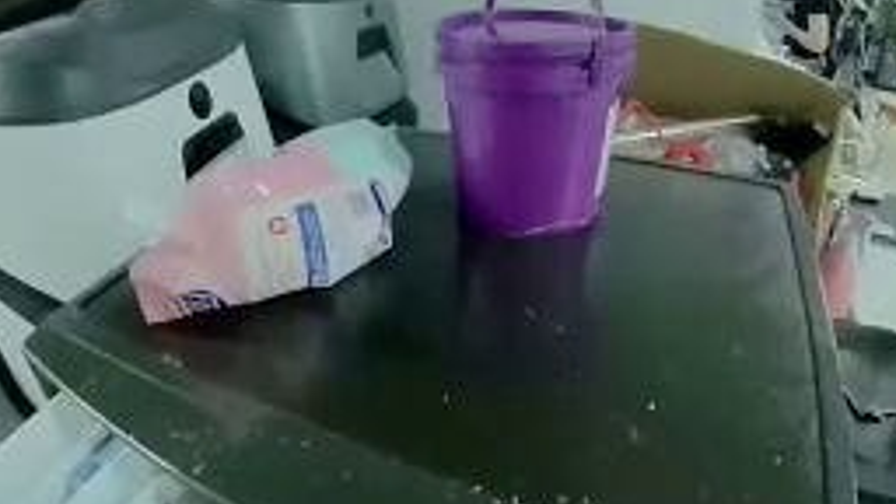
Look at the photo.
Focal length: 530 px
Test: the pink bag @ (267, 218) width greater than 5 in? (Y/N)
N
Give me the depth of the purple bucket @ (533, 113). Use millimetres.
381 mm
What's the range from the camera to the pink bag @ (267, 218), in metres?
0.366 m
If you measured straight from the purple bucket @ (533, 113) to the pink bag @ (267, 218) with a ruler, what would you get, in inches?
8.4 in
